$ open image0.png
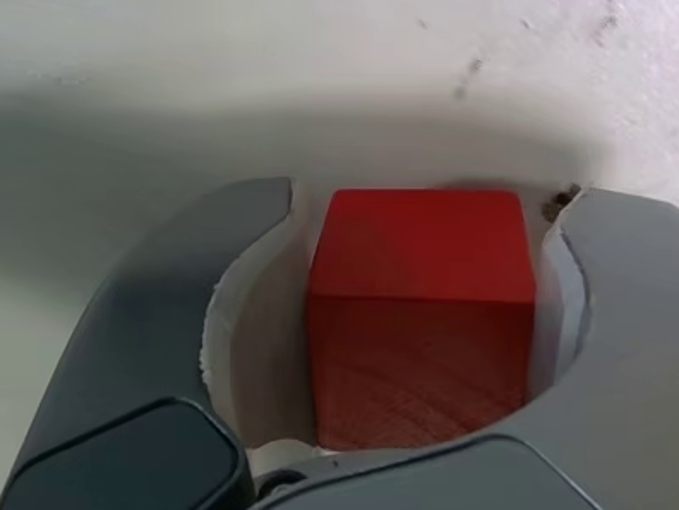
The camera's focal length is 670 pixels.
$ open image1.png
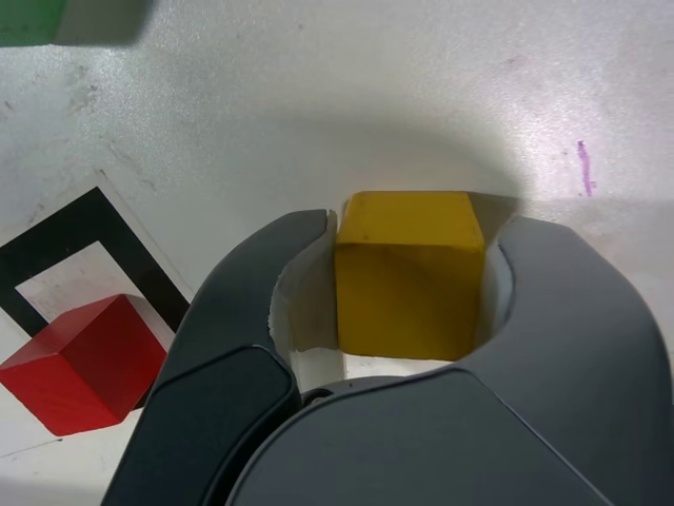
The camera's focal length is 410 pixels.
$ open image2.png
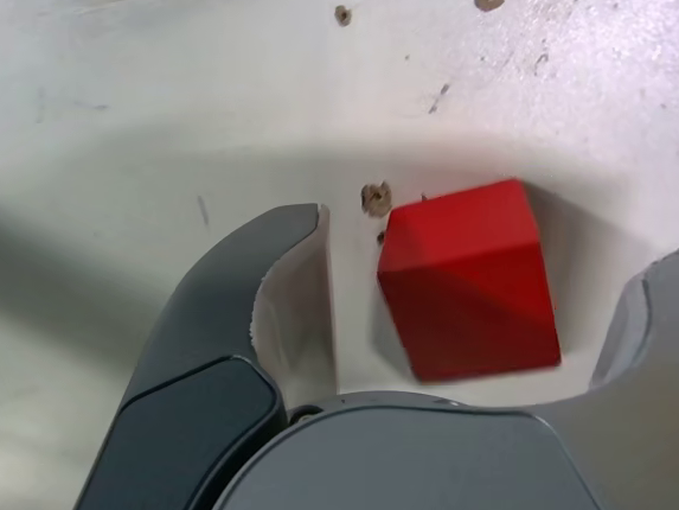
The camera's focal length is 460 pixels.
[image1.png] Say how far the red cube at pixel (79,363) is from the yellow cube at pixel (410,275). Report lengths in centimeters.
13.4 centimeters
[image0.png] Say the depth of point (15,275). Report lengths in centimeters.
19.4 centimeters
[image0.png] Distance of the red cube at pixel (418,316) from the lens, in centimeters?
11.2 centimeters
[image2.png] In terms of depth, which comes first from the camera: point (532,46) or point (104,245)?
point (532,46)
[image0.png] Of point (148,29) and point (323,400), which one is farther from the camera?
point (148,29)
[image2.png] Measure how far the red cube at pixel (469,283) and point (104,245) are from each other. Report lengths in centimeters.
14.8 centimeters
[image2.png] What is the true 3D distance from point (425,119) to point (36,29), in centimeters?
12.8 centimeters
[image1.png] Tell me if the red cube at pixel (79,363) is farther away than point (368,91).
yes
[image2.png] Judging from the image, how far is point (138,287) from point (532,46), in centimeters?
17.0 centimeters
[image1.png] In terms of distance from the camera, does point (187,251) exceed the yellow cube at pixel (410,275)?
yes
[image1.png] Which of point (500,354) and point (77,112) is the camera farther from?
point (77,112)
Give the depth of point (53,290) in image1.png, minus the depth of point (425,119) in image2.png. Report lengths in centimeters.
5.6 centimeters
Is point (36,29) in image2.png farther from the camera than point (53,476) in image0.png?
yes
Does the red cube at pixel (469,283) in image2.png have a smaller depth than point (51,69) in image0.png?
yes
